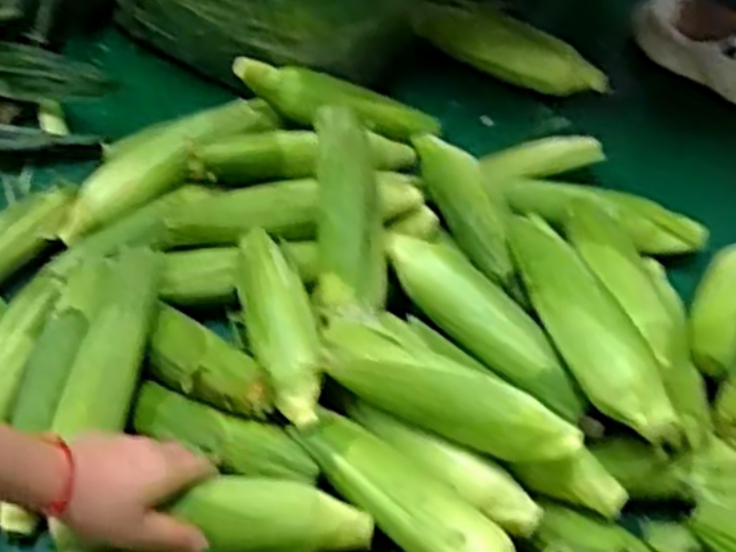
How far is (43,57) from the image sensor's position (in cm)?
94.5

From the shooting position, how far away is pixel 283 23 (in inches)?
36.22

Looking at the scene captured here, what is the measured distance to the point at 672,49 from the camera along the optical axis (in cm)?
110.3

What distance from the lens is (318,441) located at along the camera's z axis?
68.5 cm

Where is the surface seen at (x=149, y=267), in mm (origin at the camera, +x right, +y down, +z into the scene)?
(-178, -7, 731)

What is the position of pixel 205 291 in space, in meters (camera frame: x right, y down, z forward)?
(-0.149, 0.014, 0.823)

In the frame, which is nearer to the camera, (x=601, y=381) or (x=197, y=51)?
(x=601, y=381)

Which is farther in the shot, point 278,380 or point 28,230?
point 28,230

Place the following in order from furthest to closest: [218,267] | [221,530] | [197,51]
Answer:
[197,51]
[218,267]
[221,530]

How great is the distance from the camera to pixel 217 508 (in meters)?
0.633

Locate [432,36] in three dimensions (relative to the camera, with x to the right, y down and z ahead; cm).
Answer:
(6.9, -26.4, 104.1)

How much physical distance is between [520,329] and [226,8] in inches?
17.74

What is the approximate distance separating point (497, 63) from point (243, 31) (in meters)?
0.291

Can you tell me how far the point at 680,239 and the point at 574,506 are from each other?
1.089 feet

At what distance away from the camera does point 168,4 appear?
0.989m

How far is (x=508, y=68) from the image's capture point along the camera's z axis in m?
1.051

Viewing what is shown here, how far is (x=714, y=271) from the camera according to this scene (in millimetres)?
871

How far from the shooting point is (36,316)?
2.500 feet

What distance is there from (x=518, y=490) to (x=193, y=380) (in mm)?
259

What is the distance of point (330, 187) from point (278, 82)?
0.165m

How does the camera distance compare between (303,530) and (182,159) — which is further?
(182,159)

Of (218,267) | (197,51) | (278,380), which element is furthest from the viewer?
(197,51)

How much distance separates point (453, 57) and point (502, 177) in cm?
19.6
